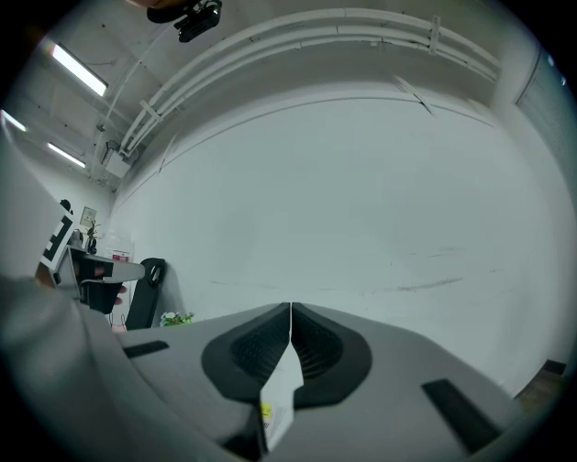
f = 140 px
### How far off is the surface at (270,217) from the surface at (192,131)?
roughly 175.1 centimeters

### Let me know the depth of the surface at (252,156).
roughly 71.3 centimeters

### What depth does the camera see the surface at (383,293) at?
roughly 35.9 centimeters

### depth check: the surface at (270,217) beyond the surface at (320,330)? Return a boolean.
true

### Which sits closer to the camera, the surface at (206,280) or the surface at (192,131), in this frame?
the surface at (206,280)

